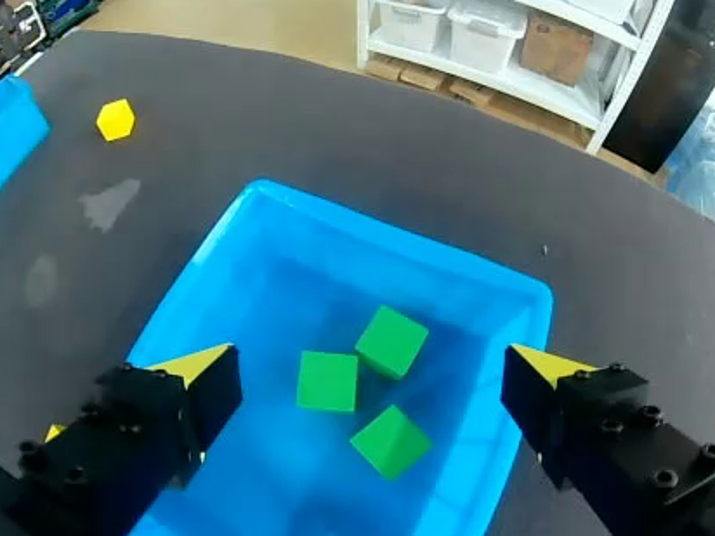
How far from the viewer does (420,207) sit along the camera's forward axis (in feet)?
0.888

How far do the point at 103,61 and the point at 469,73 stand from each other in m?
1.308

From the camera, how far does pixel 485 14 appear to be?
1081mm

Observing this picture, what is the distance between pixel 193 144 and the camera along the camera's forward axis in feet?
1.011

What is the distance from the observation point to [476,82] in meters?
1.354

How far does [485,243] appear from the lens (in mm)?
255

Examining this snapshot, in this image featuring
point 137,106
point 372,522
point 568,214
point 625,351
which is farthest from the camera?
point 137,106

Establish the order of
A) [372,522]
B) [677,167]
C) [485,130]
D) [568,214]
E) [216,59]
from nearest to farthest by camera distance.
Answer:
[372,522], [568,214], [485,130], [216,59], [677,167]

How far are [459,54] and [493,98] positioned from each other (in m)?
0.259

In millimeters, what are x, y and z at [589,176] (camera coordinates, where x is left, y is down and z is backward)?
(-214, -80, -283)

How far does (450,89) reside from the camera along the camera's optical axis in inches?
54.40

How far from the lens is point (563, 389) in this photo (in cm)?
7.4

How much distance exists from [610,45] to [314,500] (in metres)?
1.747

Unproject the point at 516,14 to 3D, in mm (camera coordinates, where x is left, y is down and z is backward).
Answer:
(-614, -982, -1085)

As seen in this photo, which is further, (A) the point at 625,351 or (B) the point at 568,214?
(B) the point at 568,214

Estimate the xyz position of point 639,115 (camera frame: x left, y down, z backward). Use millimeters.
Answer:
(-1118, -575, -1044)

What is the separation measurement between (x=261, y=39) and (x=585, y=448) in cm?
212.0

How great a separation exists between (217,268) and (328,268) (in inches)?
2.76

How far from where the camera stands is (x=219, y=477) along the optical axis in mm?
181

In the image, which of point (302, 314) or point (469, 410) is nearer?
point (469, 410)

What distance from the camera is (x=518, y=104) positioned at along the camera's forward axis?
4.460 feet

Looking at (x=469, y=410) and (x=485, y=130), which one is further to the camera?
(x=485, y=130)

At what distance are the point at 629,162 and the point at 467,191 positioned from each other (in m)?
1.498
